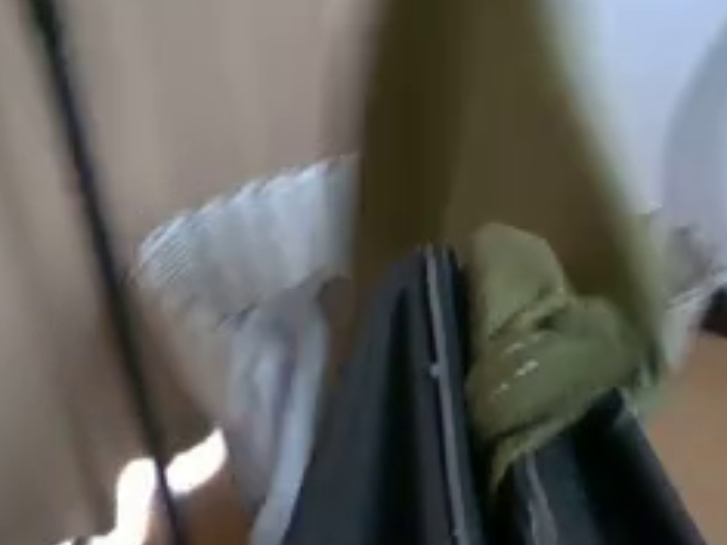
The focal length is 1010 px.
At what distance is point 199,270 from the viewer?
104.7 cm

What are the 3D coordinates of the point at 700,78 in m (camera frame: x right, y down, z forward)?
(0.441, -0.253, 1.335)

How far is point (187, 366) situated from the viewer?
939 millimetres

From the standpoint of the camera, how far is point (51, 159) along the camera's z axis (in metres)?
0.945

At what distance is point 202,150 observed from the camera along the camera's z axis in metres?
1.138

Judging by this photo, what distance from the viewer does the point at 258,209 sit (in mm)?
1053

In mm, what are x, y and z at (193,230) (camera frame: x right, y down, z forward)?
(-170, -41, 1022)

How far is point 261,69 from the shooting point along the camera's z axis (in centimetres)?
119.8

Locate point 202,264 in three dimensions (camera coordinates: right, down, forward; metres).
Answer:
(-0.164, -0.007, 1.042)

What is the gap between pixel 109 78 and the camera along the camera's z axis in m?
0.983

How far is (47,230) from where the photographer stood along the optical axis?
0.972m

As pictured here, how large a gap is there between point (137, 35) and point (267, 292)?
29.8 centimetres

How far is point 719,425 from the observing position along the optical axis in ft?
4.475
